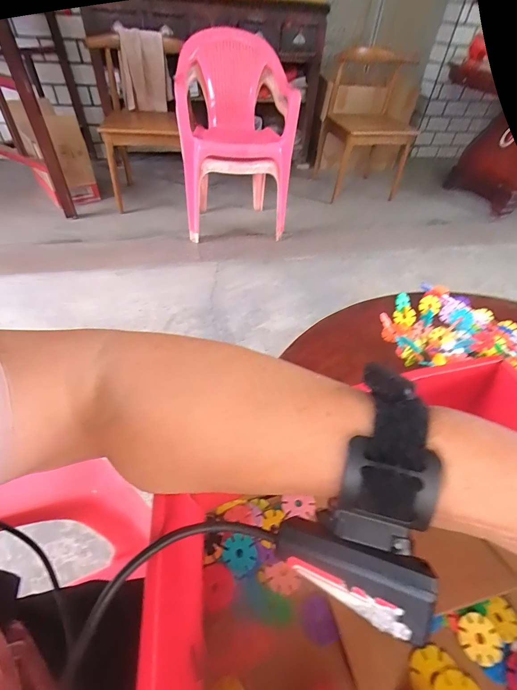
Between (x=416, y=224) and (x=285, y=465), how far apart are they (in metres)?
2.13

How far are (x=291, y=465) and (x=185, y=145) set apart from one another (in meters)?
1.65

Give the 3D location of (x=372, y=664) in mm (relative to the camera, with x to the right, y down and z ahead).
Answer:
(85, 238, 244)

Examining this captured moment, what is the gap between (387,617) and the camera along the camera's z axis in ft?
0.46

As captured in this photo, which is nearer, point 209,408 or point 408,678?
point 209,408

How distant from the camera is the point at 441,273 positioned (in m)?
1.55

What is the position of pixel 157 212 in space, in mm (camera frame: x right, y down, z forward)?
(-527, -695, 1713)

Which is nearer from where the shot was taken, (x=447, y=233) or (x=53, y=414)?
(x=53, y=414)

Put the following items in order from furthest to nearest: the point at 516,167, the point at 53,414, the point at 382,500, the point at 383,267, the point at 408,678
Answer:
the point at 516,167 → the point at 383,267 → the point at 408,678 → the point at 53,414 → the point at 382,500

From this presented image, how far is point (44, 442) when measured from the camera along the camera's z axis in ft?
0.51

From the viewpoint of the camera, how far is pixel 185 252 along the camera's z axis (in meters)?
1.64

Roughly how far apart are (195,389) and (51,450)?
79mm

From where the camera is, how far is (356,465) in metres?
0.13

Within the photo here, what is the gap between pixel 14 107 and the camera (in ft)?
4.47

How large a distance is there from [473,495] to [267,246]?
1.64m

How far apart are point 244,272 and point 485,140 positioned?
163.7cm

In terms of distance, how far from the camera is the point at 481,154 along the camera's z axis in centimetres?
188.6

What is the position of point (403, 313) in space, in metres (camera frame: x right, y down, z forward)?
(0.219, -0.048, 0.493)

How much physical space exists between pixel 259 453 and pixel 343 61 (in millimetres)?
2197

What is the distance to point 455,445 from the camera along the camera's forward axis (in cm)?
12.6

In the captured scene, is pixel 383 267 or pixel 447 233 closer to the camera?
pixel 383 267

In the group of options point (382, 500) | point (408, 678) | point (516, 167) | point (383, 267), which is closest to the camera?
point (382, 500)

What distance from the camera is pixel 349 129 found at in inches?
74.34
